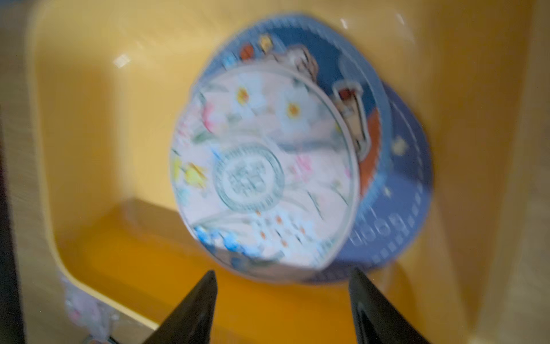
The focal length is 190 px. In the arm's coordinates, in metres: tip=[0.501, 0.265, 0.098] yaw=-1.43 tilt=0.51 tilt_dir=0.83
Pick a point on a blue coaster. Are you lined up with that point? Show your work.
Blue coaster: at (390, 221)
Going straight down, the gripper lands at: (302, 234)
Gap right in the picture: about 0.063 m
Gap up in the picture: about 0.014 m
Picture right, in the arm's axes = (cos(yaw), sin(yaw)) = (cos(-1.43), sin(-1.43)) = (0.140, -0.990)
Picture up, in the arm's axes = (-sin(yaw), cos(yaw)) = (0.990, 0.140)
Move = gap right * picture right + gap up * picture up = 0.063 * (0.140, -0.990) + 0.014 * (0.990, 0.140) = (0.023, -0.060) m
New position = tip + move = (0.501, 0.265) + (0.023, -0.060) = (0.524, 0.205) m
Distance to move = sqrt(0.023^2 + (-0.060)^2) = 0.064 m
Lined up (within 0.02 m)? 0.064 >= 0.02, so no
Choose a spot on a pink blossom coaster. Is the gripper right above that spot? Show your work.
Pink blossom coaster: at (264, 175)
Going straight down, the gripper lands at: (302, 234)
Gap right in the picture: about -0.030 m
Gap up in the picture: about 0.044 m
Picture right, in the arm's axes = (cos(yaw), sin(yaw)) = (cos(-1.43), sin(-1.43)) = (0.140, -0.990)
Picture up, in the arm's axes = (-sin(yaw), cos(yaw)) = (0.990, 0.140)
Move = gap right * picture right + gap up * picture up = -0.030 * (0.140, -0.990) + 0.044 * (0.990, 0.140) = (0.039, 0.036) m
New position = tip + move = (0.501, 0.265) + (0.039, 0.036) = (0.540, 0.301) m
Distance to move = sqrt(0.039^2 + 0.036^2) = 0.053 m
Lined up (within 0.02 m)? 0.053 >= 0.02, so no
